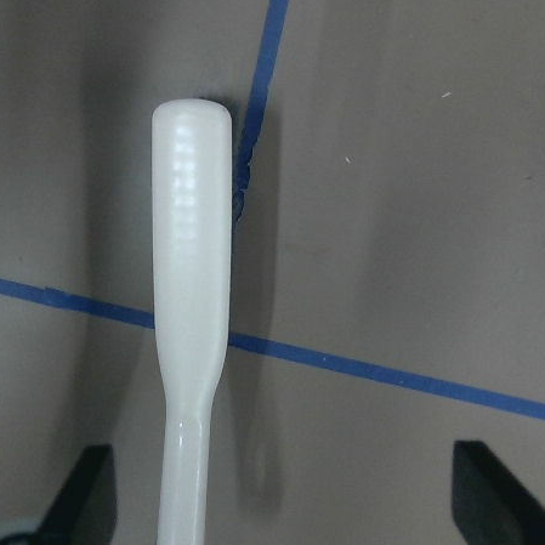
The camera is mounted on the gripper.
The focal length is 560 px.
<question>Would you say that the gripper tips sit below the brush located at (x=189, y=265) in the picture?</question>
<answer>Yes</answer>
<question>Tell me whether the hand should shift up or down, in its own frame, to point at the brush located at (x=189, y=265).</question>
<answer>Up</answer>
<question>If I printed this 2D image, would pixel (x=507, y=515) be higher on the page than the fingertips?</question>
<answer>No</answer>
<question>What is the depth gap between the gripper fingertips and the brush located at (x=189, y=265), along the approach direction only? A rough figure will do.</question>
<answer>About 0.11 metres</answer>
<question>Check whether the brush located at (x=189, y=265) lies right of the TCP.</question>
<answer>No</answer>
